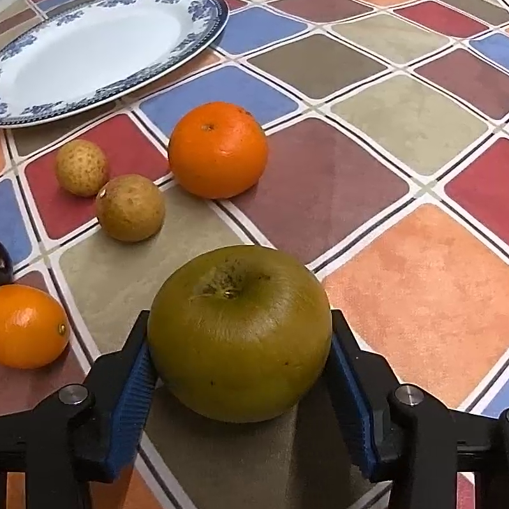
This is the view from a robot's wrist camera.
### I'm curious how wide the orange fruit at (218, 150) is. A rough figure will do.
Something like 4 cm.

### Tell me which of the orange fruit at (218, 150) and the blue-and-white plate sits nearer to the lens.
Pretty sure it's the orange fruit.

